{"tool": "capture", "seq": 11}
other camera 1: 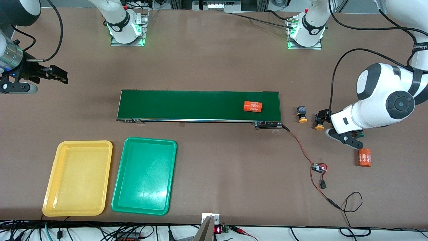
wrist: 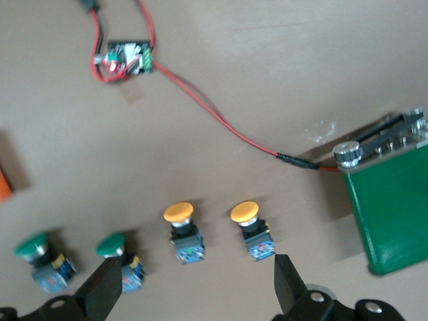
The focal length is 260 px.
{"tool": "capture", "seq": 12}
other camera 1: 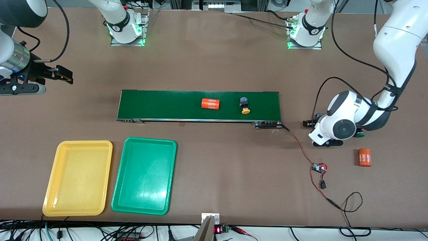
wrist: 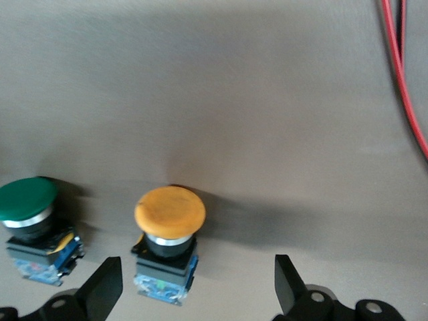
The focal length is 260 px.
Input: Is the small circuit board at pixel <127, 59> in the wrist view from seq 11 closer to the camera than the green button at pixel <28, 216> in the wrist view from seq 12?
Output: No
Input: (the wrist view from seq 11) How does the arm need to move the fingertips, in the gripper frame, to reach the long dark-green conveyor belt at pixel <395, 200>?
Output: Right 216 mm, then up 8 mm, then forward 132 mm
